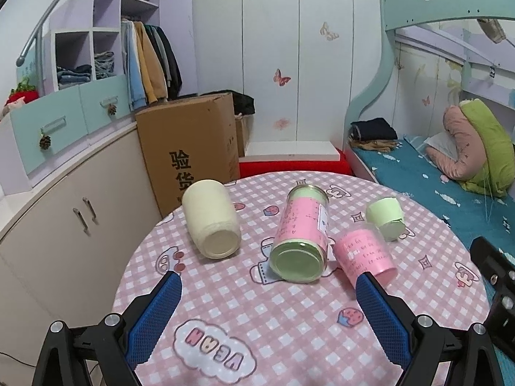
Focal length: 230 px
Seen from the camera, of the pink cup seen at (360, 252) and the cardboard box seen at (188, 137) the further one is the cardboard box.
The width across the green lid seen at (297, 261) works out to 6.3 cm.
